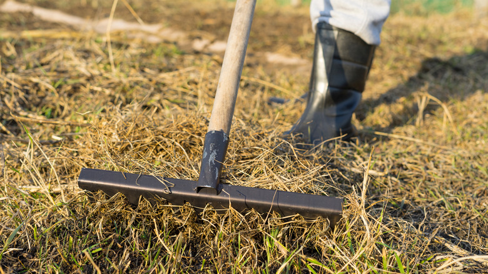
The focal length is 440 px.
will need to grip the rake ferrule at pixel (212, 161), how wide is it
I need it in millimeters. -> 35 mm
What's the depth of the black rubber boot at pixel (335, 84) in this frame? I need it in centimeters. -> 100.9 cm
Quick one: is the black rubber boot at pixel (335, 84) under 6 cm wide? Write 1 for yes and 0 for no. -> 0
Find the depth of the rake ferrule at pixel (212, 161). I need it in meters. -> 0.692 m
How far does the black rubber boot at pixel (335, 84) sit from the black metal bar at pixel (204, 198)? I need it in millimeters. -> 488 mm
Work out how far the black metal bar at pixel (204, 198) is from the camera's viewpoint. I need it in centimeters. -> 66.4 cm
